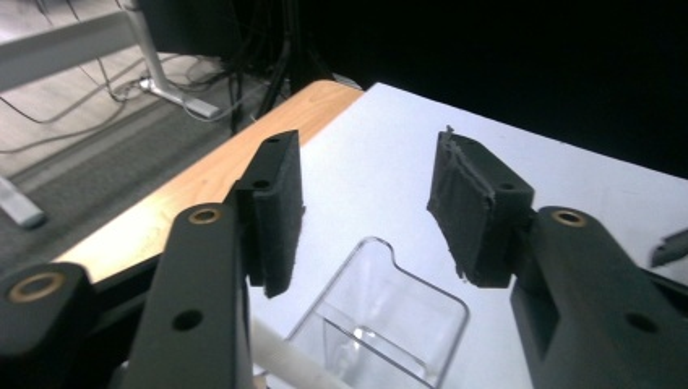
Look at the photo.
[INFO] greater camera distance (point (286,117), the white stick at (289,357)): point (286,117)
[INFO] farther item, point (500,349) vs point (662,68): point (662,68)
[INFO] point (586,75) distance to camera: 977 mm
